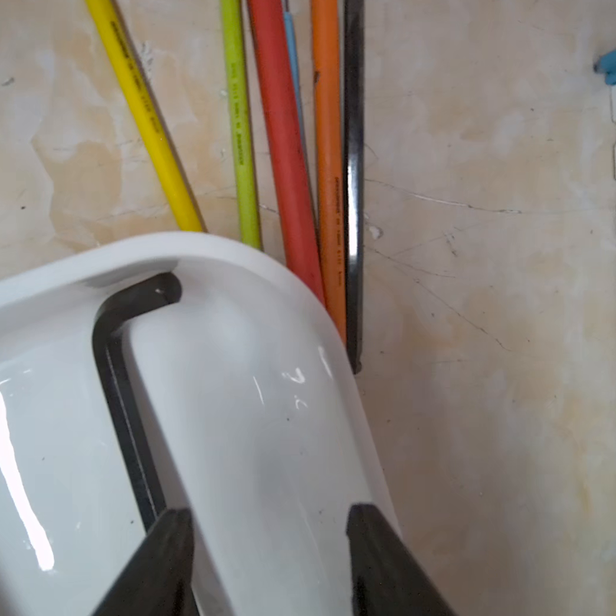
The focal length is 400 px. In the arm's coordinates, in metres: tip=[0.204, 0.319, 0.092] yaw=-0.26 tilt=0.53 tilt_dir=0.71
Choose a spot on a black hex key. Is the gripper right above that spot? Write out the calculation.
Black hex key: pixel (118, 368)
Spot straight below the gripper: (207, 435)
Error right in the picture ~ -0.036 m
Error up in the picture ~ 0.030 m
Picture right, in the arm's axes = (cos(yaw), sin(yaw)) = (cos(-0.26), sin(-0.26)) = (0.966, -0.257)
Picture up, in the arm's axes = (-sin(yaw), cos(yaw)) = (0.257, 0.966)
Move = error right * picture right + error up * picture up = -0.036 * (0.966, -0.257) + 0.030 * (0.257, 0.966) = (-0.027, 0.038) m
New position = tip + move = (0.204, 0.319) + (-0.027, 0.038) = (0.177, 0.357) m
Distance to move = sqrt((-0.027)**2 + 0.038**2) = 0.047 m
Lined up (within 0.02 m)? 0.047 >= 0.02, so no
